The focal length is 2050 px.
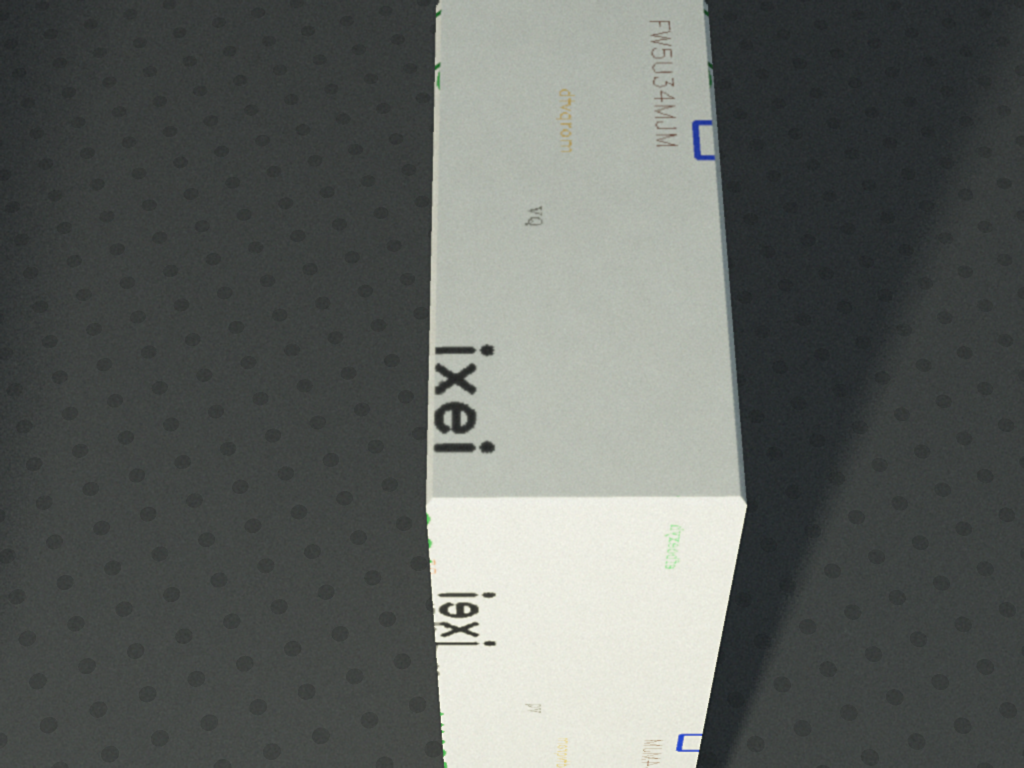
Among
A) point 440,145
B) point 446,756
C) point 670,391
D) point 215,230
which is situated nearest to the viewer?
point 670,391

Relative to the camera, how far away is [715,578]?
27.9 cm

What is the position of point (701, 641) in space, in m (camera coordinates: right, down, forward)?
(0.027, 0.037, 0.295)

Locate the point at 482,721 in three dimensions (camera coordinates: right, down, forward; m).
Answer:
(-0.005, 0.052, 0.318)

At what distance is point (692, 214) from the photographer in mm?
286

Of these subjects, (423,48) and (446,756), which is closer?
(446,756)

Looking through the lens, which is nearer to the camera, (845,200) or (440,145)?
(440,145)

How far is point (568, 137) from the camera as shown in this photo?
29.4 cm

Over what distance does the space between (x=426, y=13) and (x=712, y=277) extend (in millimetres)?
272

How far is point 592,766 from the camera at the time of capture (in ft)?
1.09

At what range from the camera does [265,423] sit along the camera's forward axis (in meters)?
0.47

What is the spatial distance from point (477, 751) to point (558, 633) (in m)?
0.04

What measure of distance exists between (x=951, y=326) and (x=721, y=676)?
107mm

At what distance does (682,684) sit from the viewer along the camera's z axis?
0.31 m

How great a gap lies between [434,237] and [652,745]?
0.09 m

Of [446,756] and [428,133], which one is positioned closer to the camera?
[446,756]

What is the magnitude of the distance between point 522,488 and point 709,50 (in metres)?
0.08

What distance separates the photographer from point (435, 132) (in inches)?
11.63

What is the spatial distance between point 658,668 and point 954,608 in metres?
0.16

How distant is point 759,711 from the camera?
1.402 ft

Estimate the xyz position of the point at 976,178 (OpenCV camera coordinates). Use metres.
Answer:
(0.114, -0.051, 0.505)

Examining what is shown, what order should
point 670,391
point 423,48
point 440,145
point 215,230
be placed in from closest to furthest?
point 670,391, point 440,145, point 215,230, point 423,48

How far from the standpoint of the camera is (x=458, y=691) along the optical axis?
12.16 inches
